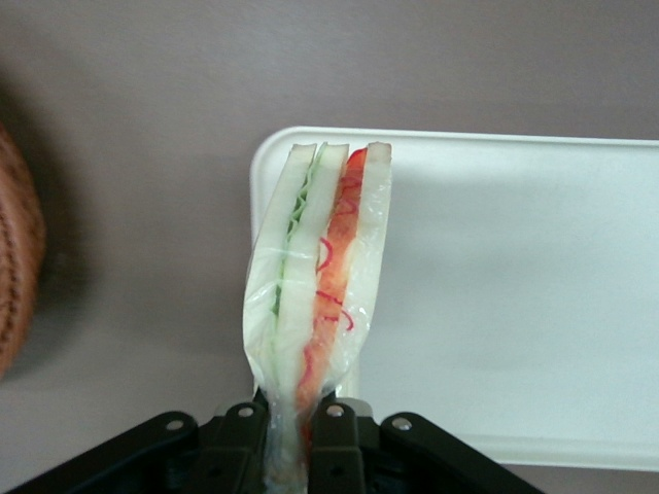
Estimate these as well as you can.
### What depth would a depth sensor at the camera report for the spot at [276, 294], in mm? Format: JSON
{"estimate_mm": 135}

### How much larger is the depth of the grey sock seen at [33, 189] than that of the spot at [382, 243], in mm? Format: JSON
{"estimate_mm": null}

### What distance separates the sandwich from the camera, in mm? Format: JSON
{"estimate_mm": 137}

